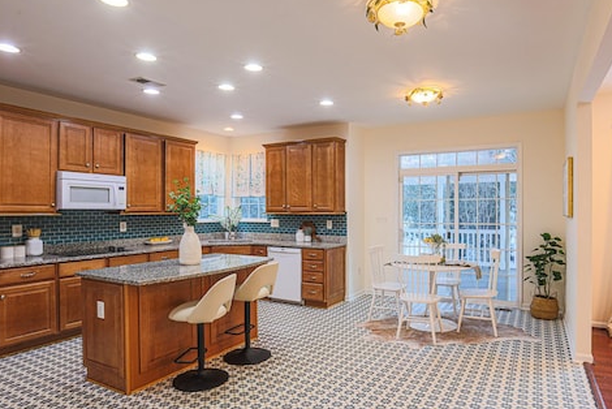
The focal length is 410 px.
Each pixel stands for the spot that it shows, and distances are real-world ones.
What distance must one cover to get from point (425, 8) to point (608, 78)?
2.78m

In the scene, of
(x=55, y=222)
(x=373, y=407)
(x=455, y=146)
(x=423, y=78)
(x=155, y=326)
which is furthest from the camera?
(x=455, y=146)

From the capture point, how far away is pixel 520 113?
17.9ft

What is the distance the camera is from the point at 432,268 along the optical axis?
4307 millimetres

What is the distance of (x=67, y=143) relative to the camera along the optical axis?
4841 mm

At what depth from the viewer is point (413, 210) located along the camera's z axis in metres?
6.26

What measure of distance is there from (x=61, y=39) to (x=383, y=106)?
135 inches

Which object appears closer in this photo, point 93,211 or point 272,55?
point 272,55

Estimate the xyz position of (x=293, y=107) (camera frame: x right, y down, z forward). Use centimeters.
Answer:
(-14, -124, 538)

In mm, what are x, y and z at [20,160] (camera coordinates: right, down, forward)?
(-2906, -437, 4442)

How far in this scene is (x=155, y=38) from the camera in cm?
329

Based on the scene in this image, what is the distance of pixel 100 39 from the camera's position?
3.34m

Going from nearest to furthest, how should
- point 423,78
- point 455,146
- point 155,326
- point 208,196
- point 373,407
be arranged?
1. point 373,407
2. point 155,326
3. point 423,78
4. point 455,146
5. point 208,196

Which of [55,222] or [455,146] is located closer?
[55,222]

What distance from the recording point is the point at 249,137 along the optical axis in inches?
290

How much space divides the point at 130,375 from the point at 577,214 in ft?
12.8

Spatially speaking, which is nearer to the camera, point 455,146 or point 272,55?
point 272,55

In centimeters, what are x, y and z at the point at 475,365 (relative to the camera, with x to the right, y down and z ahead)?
(151, 143, 351)

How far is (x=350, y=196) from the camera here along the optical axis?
622 centimetres

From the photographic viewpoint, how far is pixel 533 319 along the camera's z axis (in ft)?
16.0

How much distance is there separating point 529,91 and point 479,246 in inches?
88.8

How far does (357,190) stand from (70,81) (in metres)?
3.90

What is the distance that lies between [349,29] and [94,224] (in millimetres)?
4112
